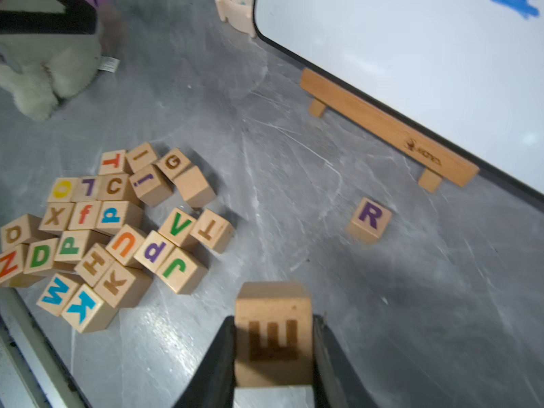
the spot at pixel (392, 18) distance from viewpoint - 190 millimeters
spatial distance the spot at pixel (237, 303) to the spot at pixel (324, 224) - 181 millimeters
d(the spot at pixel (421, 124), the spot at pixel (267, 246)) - 181 millimeters
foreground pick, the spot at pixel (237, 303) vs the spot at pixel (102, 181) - the spot at pixel (237, 303)
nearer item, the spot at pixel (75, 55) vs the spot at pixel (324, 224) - the spot at pixel (324, 224)
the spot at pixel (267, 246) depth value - 247 millimeters
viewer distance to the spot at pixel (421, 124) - 210 millimeters
